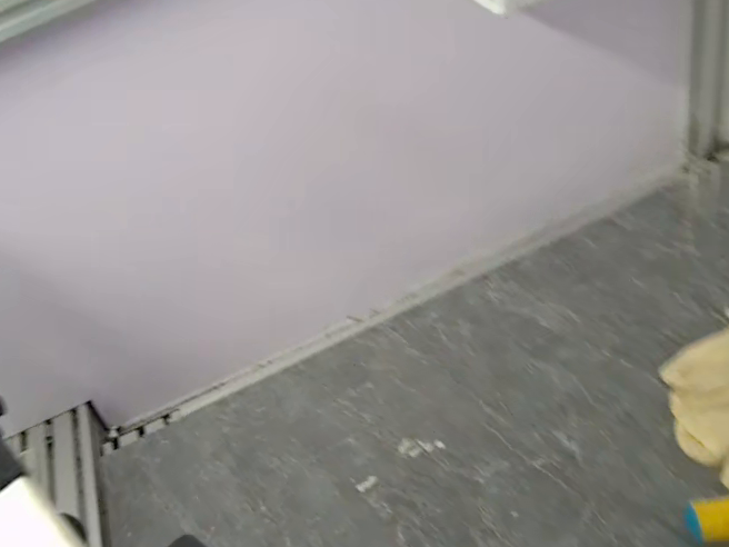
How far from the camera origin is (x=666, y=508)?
22.20 inches

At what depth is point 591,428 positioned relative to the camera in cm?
62.6

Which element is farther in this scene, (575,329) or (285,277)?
(285,277)

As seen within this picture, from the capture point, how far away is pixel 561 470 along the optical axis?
602 millimetres

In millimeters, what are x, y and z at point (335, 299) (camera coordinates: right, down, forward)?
(-36, 27, 799)

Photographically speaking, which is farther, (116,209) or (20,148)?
(116,209)

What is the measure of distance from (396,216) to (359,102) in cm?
12.3

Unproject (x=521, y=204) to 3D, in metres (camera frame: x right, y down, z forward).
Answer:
(0.157, -0.066, 0.834)

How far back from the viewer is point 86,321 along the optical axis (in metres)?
0.70

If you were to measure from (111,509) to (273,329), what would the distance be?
0.24 m

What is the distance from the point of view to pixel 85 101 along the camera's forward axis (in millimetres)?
609

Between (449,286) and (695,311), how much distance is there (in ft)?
0.71

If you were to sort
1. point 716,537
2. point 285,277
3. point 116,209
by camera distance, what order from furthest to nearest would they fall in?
point 285,277 → point 116,209 → point 716,537

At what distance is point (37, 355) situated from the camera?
2.283 feet

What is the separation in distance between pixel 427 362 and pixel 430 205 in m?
0.16

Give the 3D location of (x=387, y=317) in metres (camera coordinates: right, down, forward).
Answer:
(0.018, 0.043, 0.784)

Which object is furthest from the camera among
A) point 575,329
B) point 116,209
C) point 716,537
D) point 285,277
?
point 285,277

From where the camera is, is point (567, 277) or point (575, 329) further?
point (567, 277)

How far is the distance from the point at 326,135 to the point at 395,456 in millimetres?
281

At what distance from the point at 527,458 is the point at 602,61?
38.6cm

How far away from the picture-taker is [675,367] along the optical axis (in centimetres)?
64.8

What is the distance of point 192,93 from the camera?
0.64 metres

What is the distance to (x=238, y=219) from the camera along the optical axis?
71.2cm
